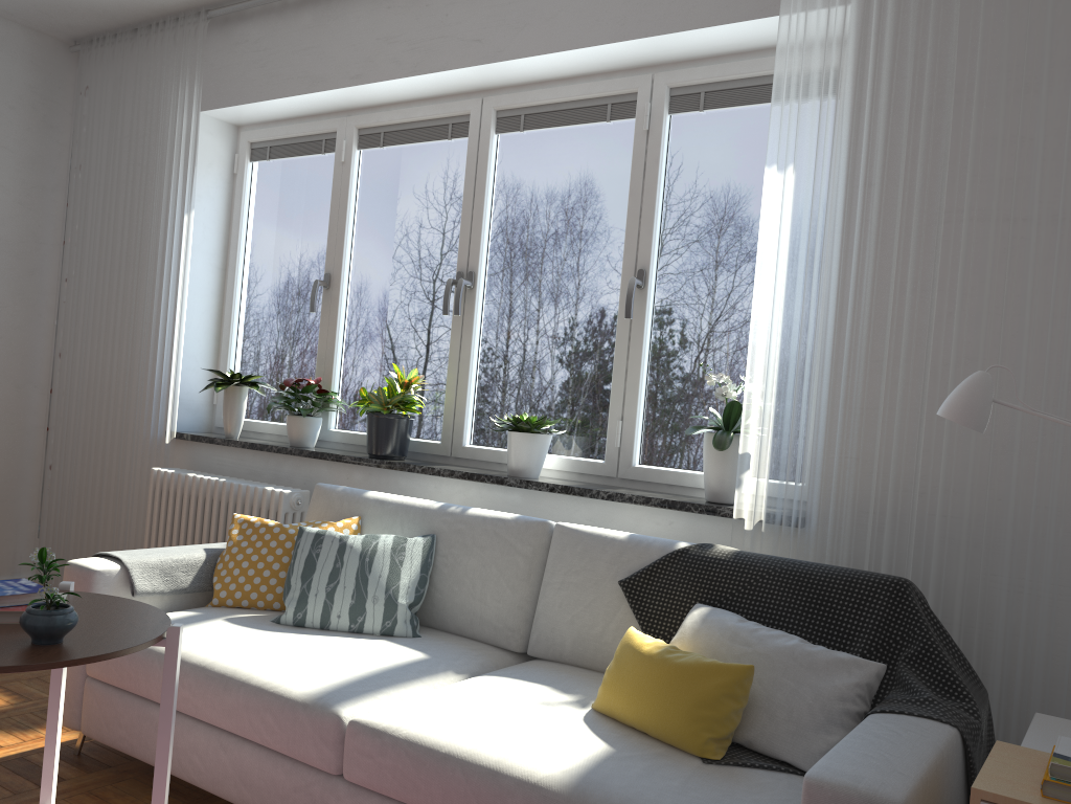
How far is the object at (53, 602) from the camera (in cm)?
168.4
